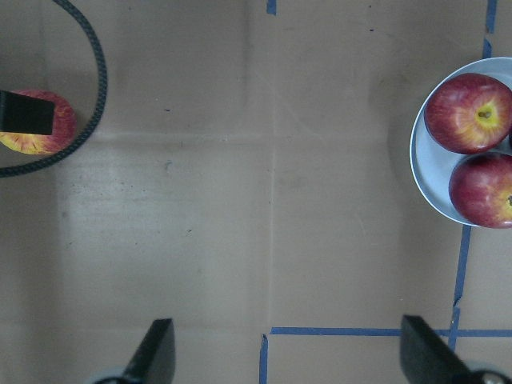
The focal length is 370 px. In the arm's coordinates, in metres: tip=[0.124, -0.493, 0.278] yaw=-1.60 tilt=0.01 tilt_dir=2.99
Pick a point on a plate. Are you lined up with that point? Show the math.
Plate: pixel (433, 163)
Going straight down, the gripper lands at: (270, 215)
Error right in the image ~ 0.179 m
Error up in the image ~ 0.056 m
Image right, in the arm's axes = (cos(yaw), sin(yaw)) = (cos(-1.60), sin(-1.60)) = (-0.029, -1.000)
Image up, in the arm's axes = (-sin(yaw), cos(yaw)) = (1.000, -0.029)
Move = error right * image right + error up * image up = 0.179 * (-0.029, -1.000) + 0.056 * (1.000, -0.029) = (0.051, -0.181) m
Goal = tip + move = (0.124, -0.493) + (0.051, -0.181) = (0.175, -0.674) m
Distance to move = sqrt(0.051**2 + (-0.181)**2) = 0.188 m
Lined up (within 0.02 m)? 0.188 >= 0.02, so no
